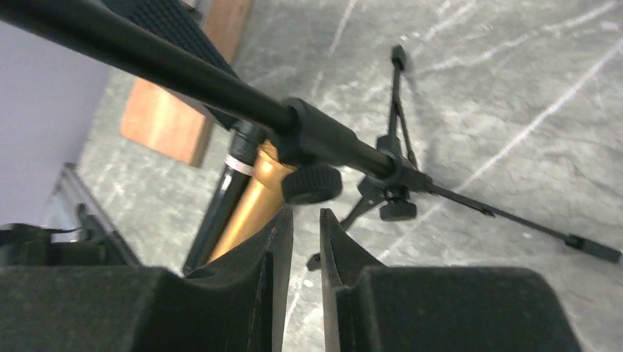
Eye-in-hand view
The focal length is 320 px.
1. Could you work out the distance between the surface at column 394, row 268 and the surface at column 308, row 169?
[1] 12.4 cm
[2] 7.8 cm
2
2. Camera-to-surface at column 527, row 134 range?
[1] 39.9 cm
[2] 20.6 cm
2
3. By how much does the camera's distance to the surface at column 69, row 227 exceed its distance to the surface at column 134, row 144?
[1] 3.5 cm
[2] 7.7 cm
2
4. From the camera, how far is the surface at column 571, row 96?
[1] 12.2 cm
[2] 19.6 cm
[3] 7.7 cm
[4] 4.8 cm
2
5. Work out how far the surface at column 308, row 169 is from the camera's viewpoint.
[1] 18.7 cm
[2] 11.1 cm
2
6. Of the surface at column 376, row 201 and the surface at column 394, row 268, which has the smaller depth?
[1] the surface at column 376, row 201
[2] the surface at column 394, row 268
2
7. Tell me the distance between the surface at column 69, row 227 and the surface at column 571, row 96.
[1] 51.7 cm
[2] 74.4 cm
2
